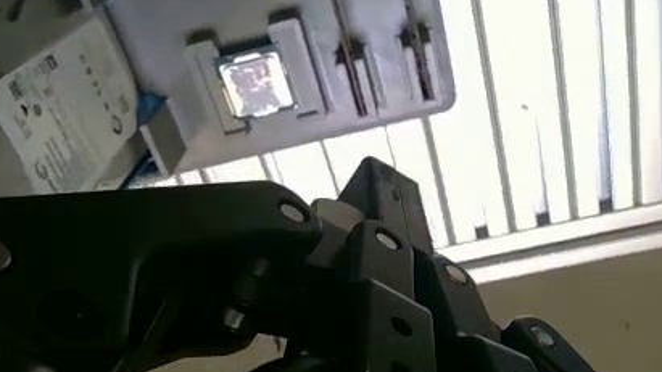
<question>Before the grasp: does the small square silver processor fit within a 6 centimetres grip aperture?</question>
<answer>yes</answer>
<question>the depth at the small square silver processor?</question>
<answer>about 34.2 centimetres</answer>
